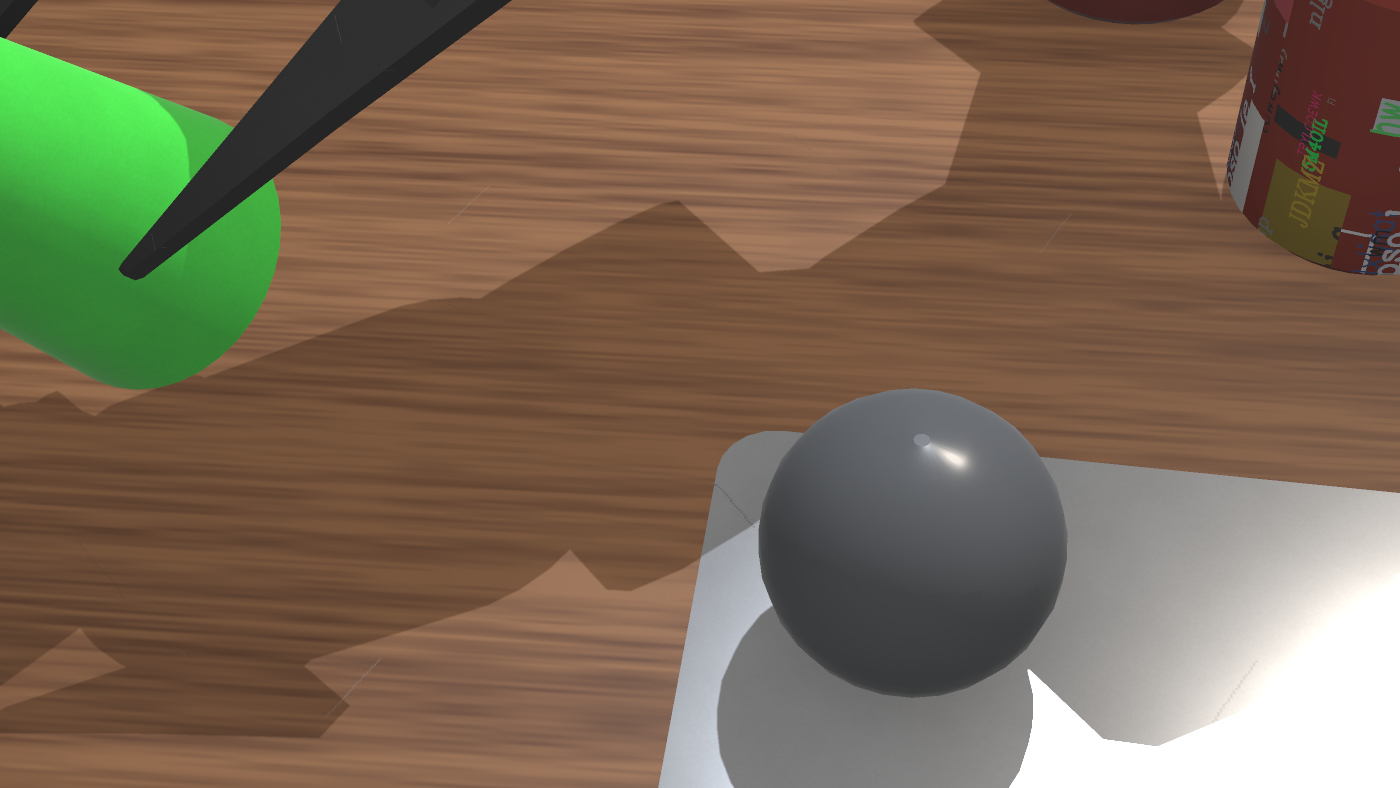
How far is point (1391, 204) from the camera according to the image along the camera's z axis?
52.6 cm

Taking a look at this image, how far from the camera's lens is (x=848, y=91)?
60.8cm

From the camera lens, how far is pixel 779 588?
0.436 metres

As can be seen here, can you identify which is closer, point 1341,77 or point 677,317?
point 1341,77

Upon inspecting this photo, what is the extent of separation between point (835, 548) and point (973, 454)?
3.4cm

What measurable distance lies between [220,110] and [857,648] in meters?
0.283

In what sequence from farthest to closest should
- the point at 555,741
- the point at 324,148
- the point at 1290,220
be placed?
1. the point at 324,148
2. the point at 1290,220
3. the point at 555,741

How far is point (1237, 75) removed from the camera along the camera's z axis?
61.1cm

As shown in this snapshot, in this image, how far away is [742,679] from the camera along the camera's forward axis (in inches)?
18.34

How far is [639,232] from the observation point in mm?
567

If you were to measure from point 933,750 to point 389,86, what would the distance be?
18.4cm

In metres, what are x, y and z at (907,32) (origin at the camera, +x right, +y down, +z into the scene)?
(0.063, -0.110, 0.626)

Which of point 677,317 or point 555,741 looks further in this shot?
point 677,317

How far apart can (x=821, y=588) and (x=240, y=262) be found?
0.151 metres

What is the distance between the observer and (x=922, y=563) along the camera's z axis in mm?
416

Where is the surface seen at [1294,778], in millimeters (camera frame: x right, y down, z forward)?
(128, 83, 447)

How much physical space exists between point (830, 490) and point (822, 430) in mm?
18

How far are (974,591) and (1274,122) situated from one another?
18.4cm

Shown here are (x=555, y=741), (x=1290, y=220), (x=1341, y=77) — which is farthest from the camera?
(x=1290, y=220)

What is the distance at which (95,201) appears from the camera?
42.4 centimetres

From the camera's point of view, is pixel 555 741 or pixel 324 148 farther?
pixel 324 148

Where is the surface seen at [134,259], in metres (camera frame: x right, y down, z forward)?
(-0.117, -0.028, 0.427)

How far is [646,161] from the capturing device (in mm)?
587
